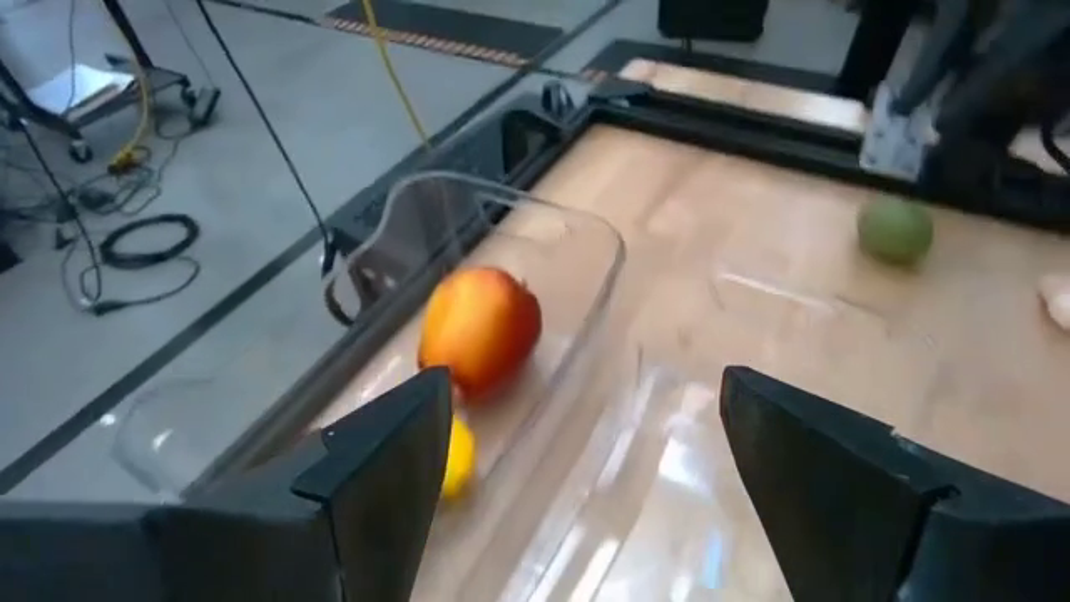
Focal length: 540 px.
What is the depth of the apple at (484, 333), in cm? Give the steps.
Real size ≈ 7.2 cm
Opposite edges: (431, 297), (523, 360)
Size in pixels = √((523 − 431)² + (360 − 297)²) = 112 px
Distance from the camera = focal length × real size / size in pixels = 540 × 7.2 / 112 = 34.7 cm
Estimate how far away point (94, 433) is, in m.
1.360
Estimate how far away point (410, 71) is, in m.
2.715
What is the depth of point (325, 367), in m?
0.386
